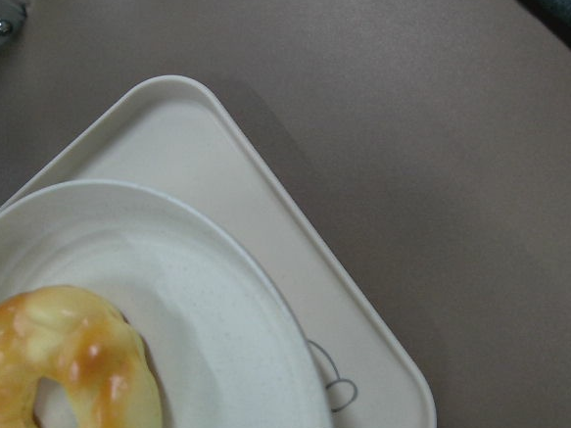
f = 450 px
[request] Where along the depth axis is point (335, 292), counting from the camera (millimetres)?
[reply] 206
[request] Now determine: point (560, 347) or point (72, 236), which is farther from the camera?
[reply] point (72, 236)
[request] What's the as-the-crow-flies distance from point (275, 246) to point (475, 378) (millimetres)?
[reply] 104
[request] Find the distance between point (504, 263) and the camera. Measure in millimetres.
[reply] 190
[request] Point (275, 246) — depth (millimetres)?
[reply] 215
